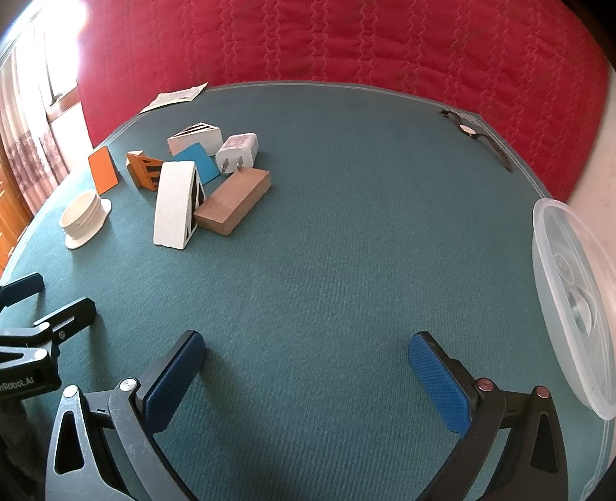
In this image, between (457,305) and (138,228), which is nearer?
(457,305)

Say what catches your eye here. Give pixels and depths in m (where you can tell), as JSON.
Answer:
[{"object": "wristwatch", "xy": [467, 130], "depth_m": 0.294}, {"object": "clear plastic container", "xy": [573, 293]}, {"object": "white charger plug", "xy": [239, 152], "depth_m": 0.181}]

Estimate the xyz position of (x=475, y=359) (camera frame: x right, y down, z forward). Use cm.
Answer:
(9.2, 5.9, 10.0)

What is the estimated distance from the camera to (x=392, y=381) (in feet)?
0.320

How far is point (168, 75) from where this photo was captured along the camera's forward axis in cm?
42.0

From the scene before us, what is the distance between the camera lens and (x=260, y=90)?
0.380 meters

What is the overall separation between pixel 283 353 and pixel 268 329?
15 mm

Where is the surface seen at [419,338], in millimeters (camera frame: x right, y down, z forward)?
(50, 39, 96)

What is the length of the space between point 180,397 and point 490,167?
14.63 inches

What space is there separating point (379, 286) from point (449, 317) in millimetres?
46

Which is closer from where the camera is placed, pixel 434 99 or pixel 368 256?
pixel 368 256

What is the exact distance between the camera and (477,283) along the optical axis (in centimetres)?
13.1

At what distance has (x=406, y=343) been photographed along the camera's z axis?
0.359 feet

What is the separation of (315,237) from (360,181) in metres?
0.073

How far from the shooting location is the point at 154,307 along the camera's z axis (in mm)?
119

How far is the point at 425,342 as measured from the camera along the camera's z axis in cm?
9.0

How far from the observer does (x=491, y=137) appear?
1.044 ft

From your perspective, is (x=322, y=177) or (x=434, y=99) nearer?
(x=322, y=177)
